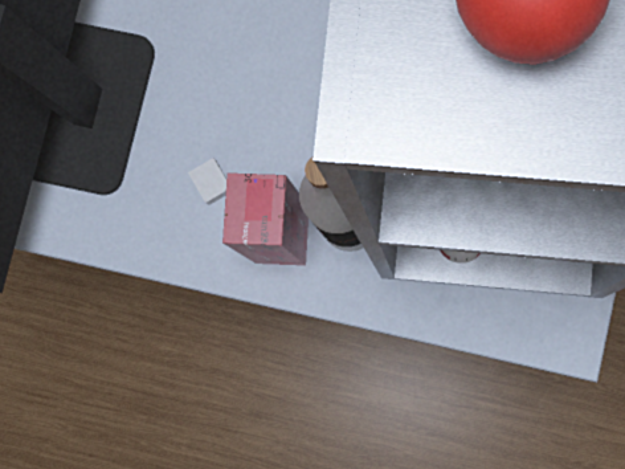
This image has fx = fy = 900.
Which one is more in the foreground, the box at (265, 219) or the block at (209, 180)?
box
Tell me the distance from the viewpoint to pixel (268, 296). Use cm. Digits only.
116.3
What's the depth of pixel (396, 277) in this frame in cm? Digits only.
112.6
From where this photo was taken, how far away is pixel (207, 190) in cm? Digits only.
117.5
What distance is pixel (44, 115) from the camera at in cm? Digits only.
114.3
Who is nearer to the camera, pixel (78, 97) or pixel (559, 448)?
pixel (78, 97)
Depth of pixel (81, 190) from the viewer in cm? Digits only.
120.9
